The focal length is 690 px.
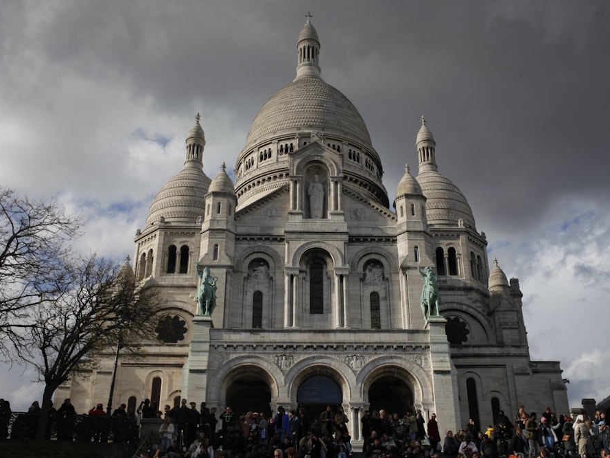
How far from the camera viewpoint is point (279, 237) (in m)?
41.0

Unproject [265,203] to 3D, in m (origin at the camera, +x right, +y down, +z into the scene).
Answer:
(-2.45, -1.57, 42.40)

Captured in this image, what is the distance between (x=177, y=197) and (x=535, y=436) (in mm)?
38362

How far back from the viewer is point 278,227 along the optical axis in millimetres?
41474

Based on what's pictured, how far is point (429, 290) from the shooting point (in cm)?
3564

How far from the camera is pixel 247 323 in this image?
1531 inches

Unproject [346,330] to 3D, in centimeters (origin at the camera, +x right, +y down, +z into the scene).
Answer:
(207, 502, 3387)

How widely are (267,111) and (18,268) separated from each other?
39090mm

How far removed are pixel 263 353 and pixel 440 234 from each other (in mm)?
23939

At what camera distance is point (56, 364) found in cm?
2577

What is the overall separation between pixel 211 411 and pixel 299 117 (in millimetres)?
36319

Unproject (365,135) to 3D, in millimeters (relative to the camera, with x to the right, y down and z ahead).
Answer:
(5254, -8117, 59537)

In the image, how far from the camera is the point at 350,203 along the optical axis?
4277 centimetres

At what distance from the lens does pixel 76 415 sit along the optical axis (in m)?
24.9

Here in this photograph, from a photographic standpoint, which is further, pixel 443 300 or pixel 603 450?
pixel 443 300

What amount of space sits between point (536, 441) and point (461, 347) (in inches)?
873

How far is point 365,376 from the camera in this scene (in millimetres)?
33077

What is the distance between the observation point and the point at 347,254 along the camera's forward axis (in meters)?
40.2

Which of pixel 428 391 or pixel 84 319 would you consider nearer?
pixel 84 319

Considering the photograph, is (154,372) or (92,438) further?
(154,372)

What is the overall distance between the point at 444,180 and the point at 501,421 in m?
35.4

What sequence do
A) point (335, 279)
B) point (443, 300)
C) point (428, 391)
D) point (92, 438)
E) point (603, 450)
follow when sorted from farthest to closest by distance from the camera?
point (443, 300) → point (335, 279) → point (428, 391) → point (92, 438) → point (603, 450)

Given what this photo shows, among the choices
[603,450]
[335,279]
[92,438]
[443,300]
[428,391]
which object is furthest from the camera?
[443,300]
